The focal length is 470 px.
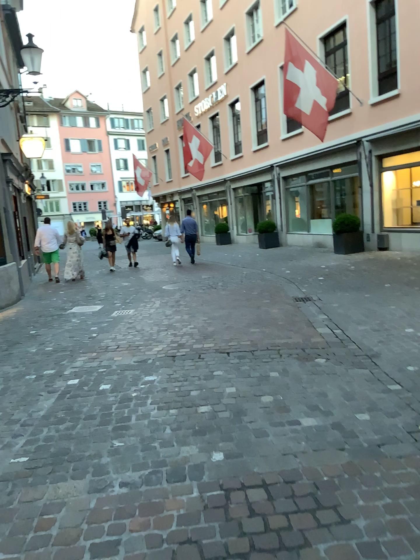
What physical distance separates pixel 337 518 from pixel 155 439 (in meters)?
1.21

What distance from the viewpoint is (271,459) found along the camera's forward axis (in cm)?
251

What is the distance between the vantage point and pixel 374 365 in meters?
3.87

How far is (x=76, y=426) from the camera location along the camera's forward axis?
10.2ft

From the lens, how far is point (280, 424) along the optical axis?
9.59ft

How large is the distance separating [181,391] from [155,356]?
1.06 m

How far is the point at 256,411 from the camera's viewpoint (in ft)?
10.3

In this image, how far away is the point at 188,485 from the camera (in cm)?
232

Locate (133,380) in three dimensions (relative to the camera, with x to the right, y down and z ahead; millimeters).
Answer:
(-639, 902, 3934)

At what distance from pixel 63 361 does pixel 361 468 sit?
325 centimetres

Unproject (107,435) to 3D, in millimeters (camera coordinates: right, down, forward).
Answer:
(-644, 1020, 2943)

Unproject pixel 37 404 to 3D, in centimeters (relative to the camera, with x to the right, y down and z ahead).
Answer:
(-133, 101, 361)

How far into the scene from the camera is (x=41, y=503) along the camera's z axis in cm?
229

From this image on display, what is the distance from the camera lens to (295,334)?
4.98m

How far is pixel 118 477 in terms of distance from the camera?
245cm

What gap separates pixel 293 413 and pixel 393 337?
2.01 m

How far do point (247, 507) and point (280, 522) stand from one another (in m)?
0.18
